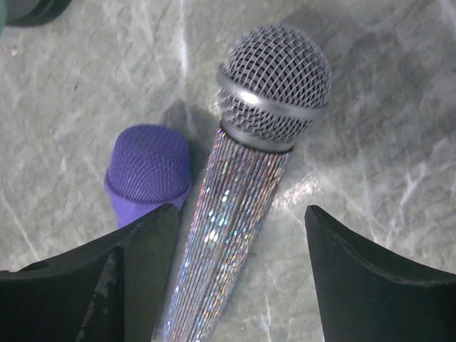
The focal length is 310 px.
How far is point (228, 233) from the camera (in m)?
0.164
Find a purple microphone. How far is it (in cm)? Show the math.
Location: (148, 177)
Edge pixels: (105, 183), (189, 157)
Apparent span = sqrt((189 - 105)^2 + (183 - 157)^2) = 88 px
Real span: about 4.9 cm
Depth = focal length * real span / apparent span = 310 * 4.9 / 88 = 17.3 cm
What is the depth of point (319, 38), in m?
0.151
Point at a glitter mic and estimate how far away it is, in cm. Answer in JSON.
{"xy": [273, 75], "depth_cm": 11.8}
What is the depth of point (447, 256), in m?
0.175
